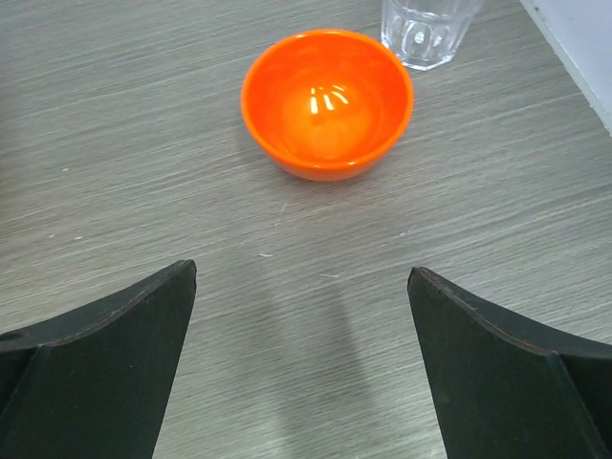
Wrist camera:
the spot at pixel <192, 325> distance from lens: 249 millimeters
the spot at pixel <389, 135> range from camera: 235 millimeters
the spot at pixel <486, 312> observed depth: 95 millimeters
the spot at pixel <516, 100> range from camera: 298 millimeters
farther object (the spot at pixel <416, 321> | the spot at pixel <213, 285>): the spot at pixel <213, 285>
